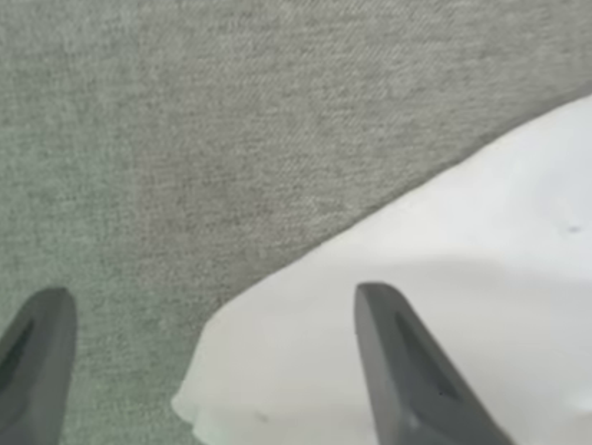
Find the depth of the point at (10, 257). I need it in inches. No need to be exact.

Estimated at 5 inches.

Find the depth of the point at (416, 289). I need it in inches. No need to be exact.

Estimated at 6 inches.

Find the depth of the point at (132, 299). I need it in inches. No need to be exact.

Estimated at 5 inches.

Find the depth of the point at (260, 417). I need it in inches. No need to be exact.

Estimated at 6 inches.

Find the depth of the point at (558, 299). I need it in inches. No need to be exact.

Estimated at 6 inches.

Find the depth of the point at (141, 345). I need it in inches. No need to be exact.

Estimated at 5 inches.

